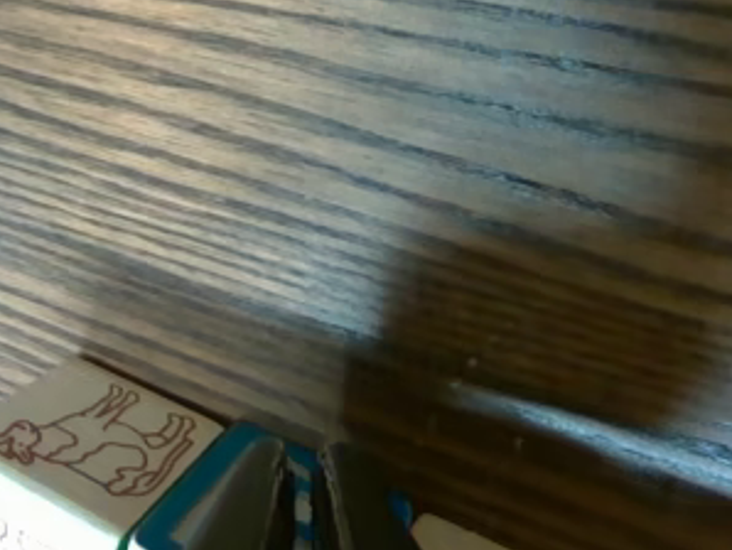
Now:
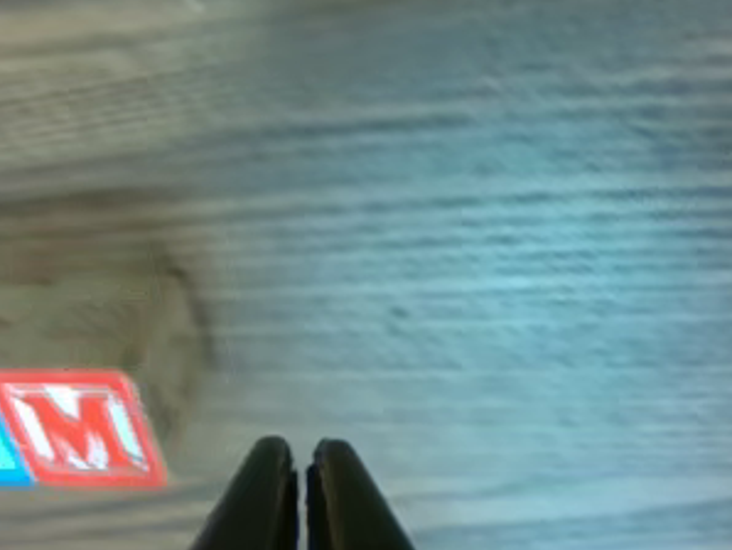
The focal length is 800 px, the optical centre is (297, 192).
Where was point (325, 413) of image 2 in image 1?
out of view
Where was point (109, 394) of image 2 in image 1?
out of view
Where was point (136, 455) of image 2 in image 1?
out of view
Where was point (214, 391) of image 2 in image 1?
out of view
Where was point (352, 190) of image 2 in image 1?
out of view
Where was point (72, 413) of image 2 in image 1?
out of view
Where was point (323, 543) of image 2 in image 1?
on the gripper
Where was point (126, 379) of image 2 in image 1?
out of view
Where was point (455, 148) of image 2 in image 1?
out of view
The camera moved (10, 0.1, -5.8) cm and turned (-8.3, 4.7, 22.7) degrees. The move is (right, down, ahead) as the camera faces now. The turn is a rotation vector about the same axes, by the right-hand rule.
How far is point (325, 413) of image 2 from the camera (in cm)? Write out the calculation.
Same point in image 1: out of view, so can't triangulate
Depth ≈ 17.6 cm
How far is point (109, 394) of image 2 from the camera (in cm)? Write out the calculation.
Same point in image 1: out of view, so can't triangulate
Depth ≈ 14.2 cm
